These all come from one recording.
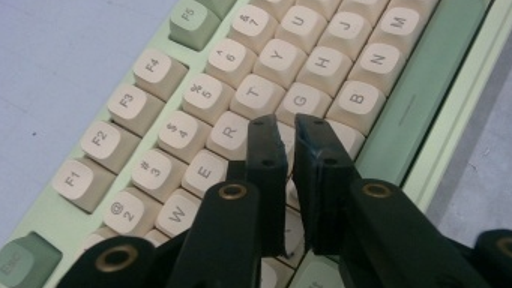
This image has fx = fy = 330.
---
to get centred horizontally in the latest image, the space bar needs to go left.
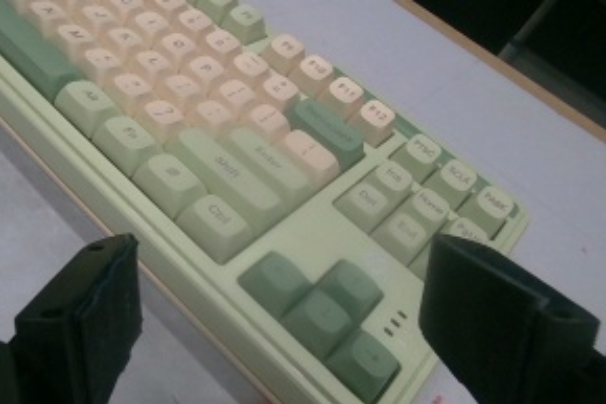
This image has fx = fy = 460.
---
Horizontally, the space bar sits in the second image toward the left.
